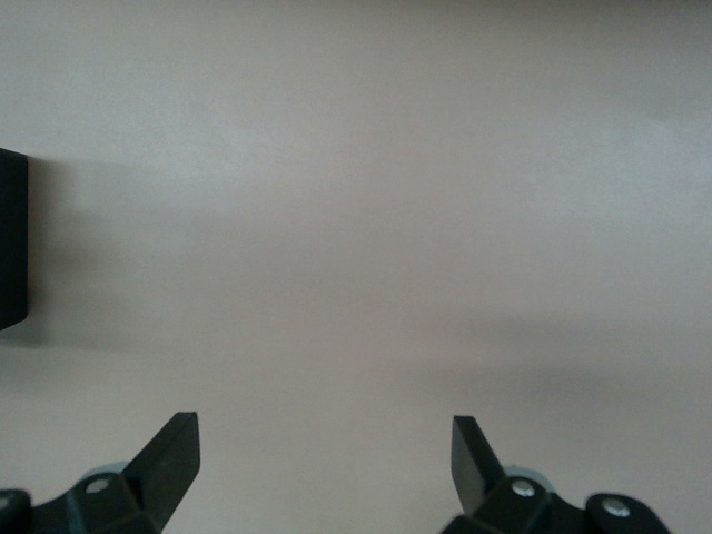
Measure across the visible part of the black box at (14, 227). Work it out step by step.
Real size ≈ 22.0 cm
Edge pixels: (14, 152), (14, 324)
Size in pixels = 324 - 152 = 172 px
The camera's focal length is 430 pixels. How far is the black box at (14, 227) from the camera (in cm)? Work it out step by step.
Distance from the camera = focal length * real size / size in pixels = 430 * 22.0 / 172 = 55.0 cm
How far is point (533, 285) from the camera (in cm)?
56.6
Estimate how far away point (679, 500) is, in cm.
60.1
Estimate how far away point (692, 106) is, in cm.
53.4
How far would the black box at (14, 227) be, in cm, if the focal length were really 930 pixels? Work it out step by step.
Distance from the camera = focal length * real size / size in pixels = 930 * 22.0 / 172 = 119.0 cm
